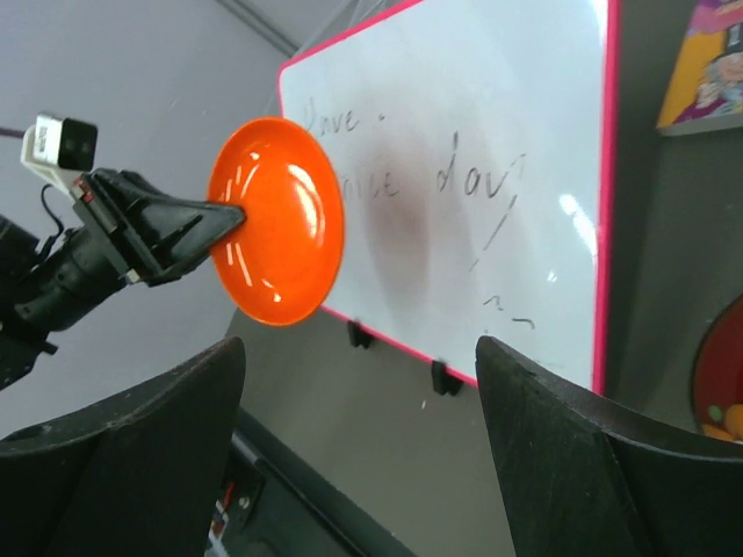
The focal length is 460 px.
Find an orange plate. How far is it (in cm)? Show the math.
Pixel: (276, 263)
Edges: (270, 117), (282, 324)
Span in pixels = √((282 − 270)² + (324 − 117)²) = 207 px
Physical span ≈ 14.6 cm
Depth = focal length × physical span / span in pixels = 460 × 14.6 / 207 = 32.4 cm
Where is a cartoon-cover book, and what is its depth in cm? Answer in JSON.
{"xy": [702, 101], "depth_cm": 33.6}
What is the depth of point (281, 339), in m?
0.698
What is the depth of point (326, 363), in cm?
58.6
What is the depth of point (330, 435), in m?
0.526
